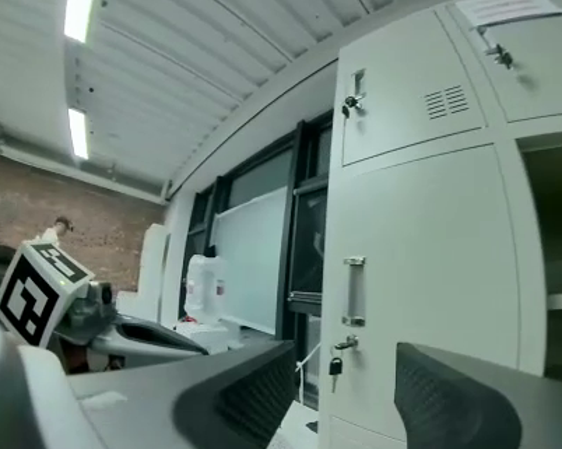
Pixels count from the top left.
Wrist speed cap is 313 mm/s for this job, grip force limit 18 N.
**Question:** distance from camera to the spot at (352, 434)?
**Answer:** Around 225 mm.

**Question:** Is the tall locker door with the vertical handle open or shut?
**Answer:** Shut

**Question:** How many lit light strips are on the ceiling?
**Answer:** There are two lit light strips on the ceiling.

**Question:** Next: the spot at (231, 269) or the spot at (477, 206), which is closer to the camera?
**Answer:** The spot at (477, 206).

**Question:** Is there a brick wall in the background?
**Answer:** Yes, there is a brick wall at the back on the left.

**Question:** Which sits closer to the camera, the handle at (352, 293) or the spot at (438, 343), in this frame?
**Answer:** The spot at (438, 343).

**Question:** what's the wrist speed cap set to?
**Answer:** The wrist speed cap is 313 mm/s.

